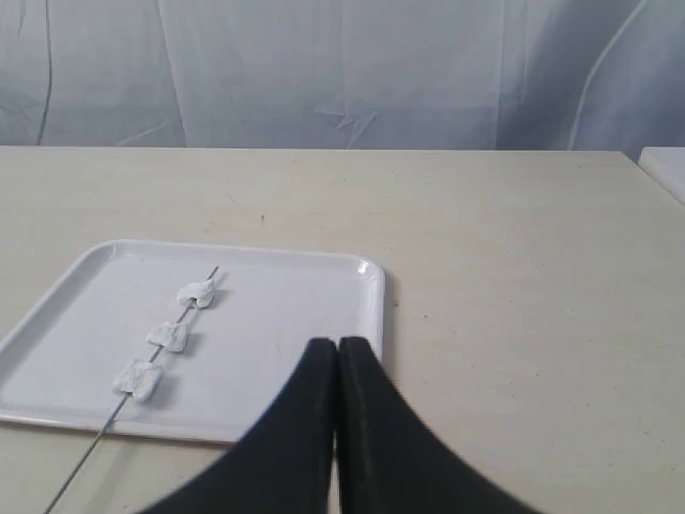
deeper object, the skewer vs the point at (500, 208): The point at (500, 208).
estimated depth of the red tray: Red tray not visible.
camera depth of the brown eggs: Not in the image.
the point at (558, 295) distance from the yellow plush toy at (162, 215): Not in view.
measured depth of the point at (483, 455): 31 cm.
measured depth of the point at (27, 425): 32 cm.
